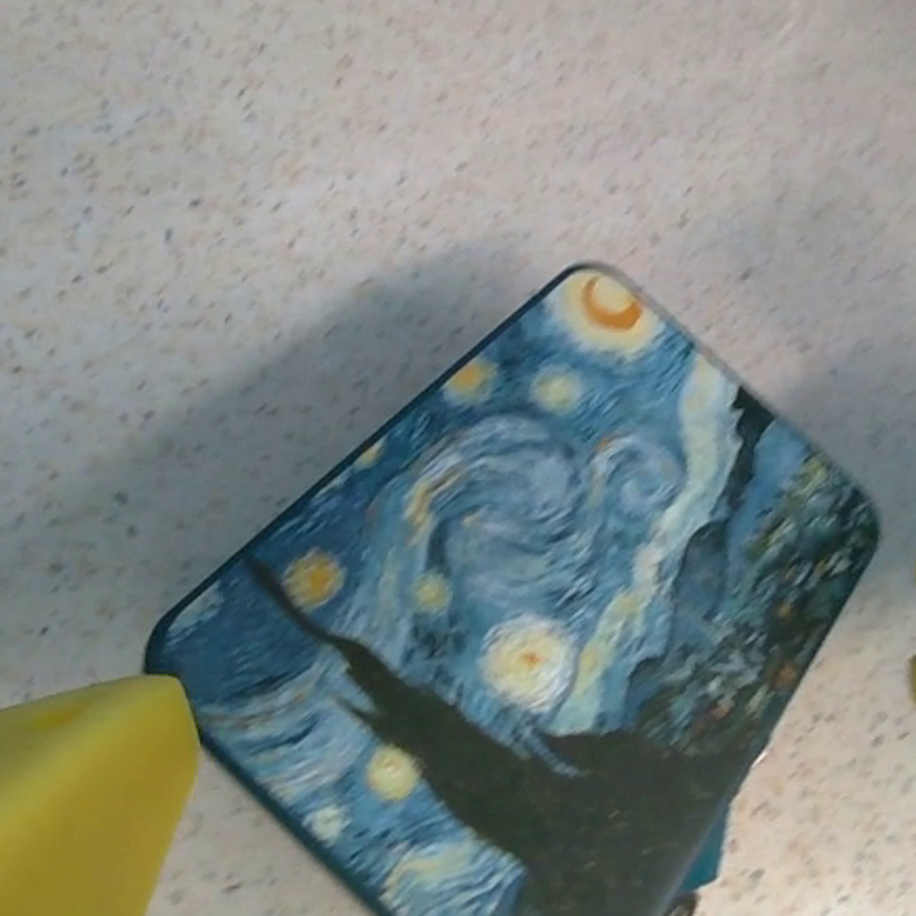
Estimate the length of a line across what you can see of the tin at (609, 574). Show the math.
Actual size ≈ 17.1 cm
Edge pixels: (323, 861), (771, 413)
Size in the image = √((771 - 323)² + (861 - 413)²) = 634 px
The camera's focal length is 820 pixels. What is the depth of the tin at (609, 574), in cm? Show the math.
Depth = focal length × actual size / size in the image = 820 × 17.1 / 634 = 22.1 cm
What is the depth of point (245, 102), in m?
0.339
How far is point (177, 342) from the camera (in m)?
0.285
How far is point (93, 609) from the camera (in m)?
0.241
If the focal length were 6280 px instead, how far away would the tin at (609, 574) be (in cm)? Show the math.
Depth = focal length × actual size / size in the image = 6280 × 17.1 / 634 = 169.4 cm
